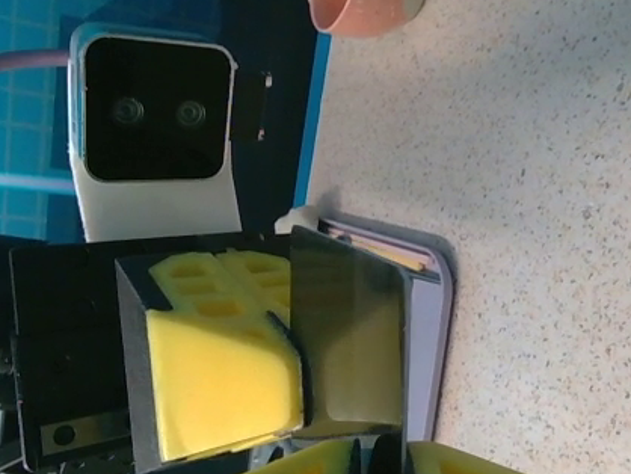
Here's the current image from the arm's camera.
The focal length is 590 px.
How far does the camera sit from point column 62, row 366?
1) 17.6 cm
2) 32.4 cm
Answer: 1) 17.6 cm
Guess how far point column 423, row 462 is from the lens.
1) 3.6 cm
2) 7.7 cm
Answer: 2) 7.7 cm
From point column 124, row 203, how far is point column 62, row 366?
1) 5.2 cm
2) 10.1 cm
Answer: 1) 5.2 cm
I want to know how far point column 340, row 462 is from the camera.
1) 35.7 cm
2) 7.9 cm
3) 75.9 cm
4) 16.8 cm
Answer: 2) 7.9 cm
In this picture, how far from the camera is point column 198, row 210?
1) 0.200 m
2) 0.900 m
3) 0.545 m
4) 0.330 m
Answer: 1) 0.200 m
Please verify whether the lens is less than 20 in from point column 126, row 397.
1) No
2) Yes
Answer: 2) Yes
